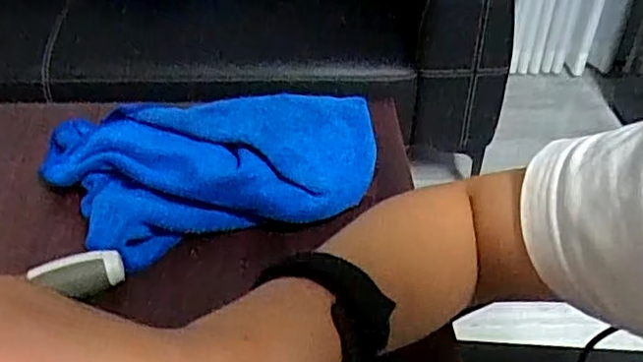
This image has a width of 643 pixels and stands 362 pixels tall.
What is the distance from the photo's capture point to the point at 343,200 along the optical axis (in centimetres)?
47.2

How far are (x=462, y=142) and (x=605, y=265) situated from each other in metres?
1.398

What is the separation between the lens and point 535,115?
2233 mm

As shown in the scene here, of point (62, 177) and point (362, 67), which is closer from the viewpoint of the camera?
point (62, 177)

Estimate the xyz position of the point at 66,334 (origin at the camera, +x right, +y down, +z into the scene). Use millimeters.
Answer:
(-70, 42, 176)

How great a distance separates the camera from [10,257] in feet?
1.515

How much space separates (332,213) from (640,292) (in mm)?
227

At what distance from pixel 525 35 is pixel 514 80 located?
0.159 m

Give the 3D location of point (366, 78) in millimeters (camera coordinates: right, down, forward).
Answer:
(98, -225, 1415)

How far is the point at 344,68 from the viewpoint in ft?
4.811

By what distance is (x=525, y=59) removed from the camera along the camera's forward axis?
237.5 centimetres

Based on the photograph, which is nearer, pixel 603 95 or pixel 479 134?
pixel 479 134

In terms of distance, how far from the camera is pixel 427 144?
163.3cm

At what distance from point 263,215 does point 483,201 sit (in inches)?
6.35

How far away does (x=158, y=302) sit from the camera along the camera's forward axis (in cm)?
45.1

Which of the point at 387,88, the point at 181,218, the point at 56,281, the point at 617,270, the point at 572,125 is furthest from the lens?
the point at 572,125

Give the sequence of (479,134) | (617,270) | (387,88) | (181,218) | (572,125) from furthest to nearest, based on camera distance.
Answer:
1. (572,125)
2. (479,134)
3. (387,88)
4. (181,218)
5. (617,270)

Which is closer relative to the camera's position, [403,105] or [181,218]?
[181,218]

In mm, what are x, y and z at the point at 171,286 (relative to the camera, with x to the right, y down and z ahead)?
(-105, 74, 453)

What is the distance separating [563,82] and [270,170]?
2.170 m

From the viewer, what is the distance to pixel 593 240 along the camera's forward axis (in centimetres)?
30.3

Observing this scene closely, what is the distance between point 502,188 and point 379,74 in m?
1.055

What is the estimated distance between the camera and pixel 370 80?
1.433 metres
